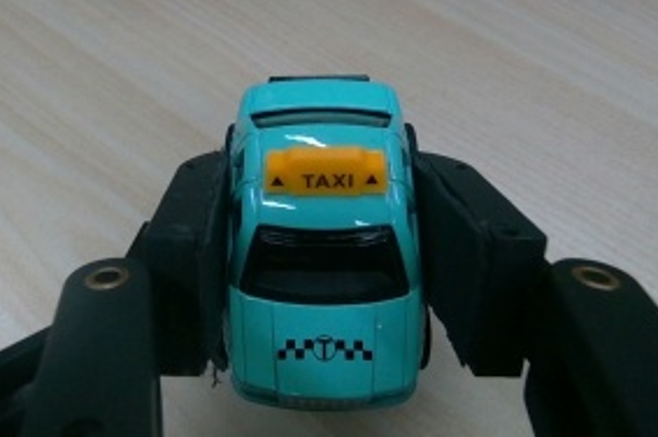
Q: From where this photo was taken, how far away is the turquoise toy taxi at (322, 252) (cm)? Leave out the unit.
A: 8.3
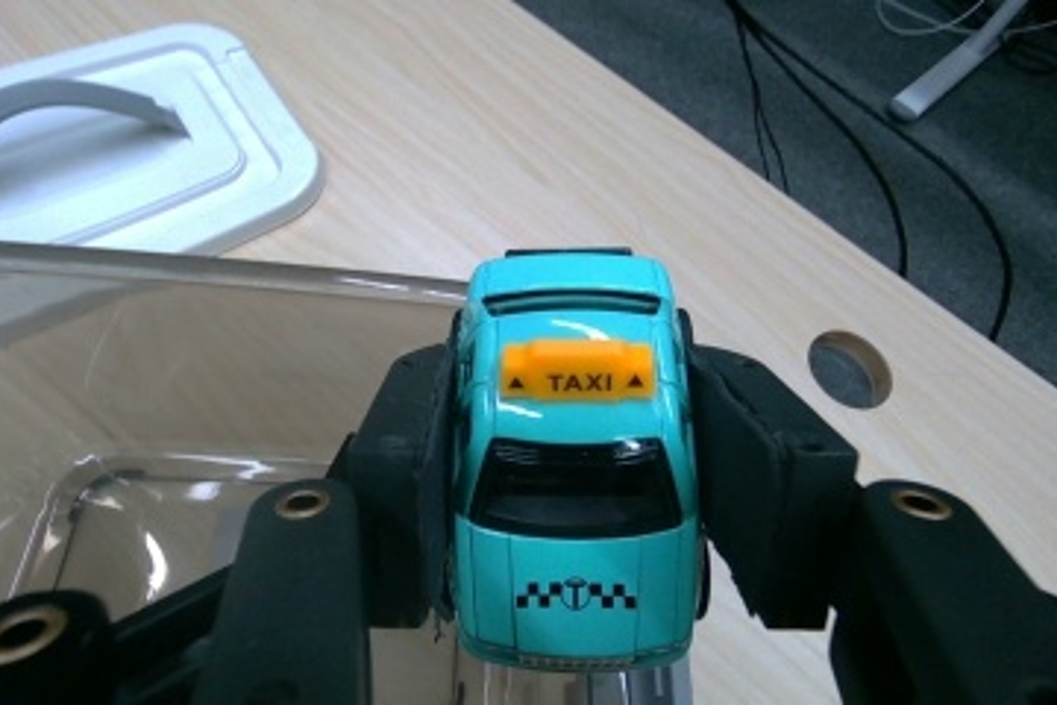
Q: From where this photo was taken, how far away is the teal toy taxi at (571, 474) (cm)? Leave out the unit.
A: 8.4
